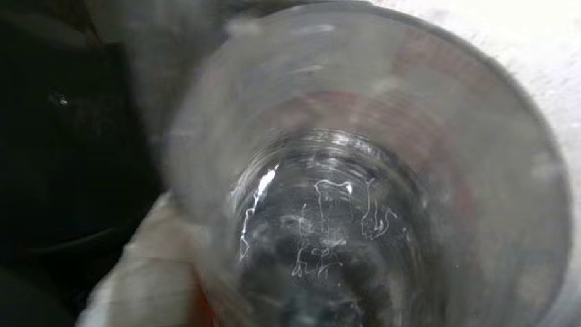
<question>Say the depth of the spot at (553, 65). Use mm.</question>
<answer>212 mm</answer>
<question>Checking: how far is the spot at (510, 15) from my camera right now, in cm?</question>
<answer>23 cm</answer>
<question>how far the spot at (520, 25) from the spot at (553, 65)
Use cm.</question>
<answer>3 cm</answer>
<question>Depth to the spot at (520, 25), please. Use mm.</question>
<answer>223 mm</answer>
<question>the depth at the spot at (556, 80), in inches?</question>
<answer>8 in</answer>
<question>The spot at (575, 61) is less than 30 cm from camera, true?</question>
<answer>yes</answer>
